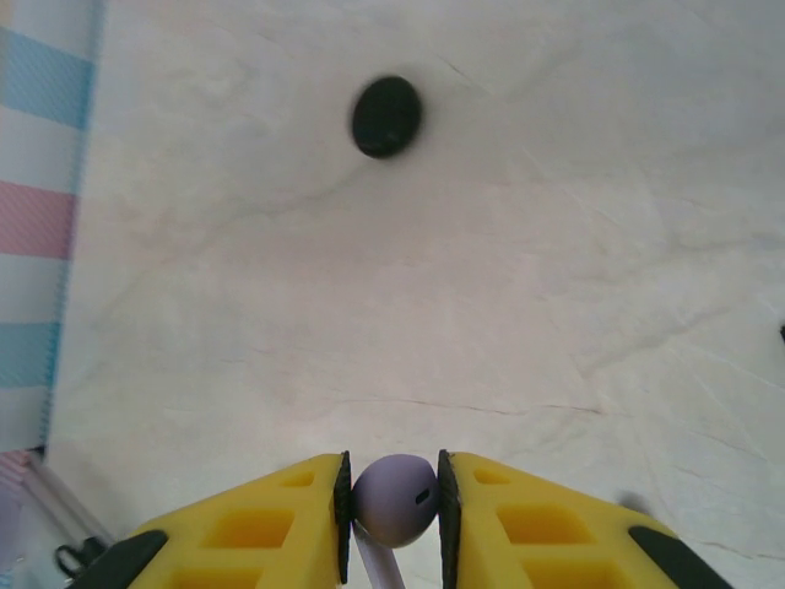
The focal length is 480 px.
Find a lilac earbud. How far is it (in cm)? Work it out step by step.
Position in the image: (396, 491)
Edge pixels: (365, 530), (429, 465)
Apparent span = √((429 - 365)² + (530 - 465)²) = 91 px
Real span ≈ 1.6 cm
Distance = focal length · real span / apparent span = 480 · 1.6 / 91 = 8.4 cm
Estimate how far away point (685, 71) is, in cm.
20.7
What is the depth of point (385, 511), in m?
0.086
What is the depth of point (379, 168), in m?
0.306
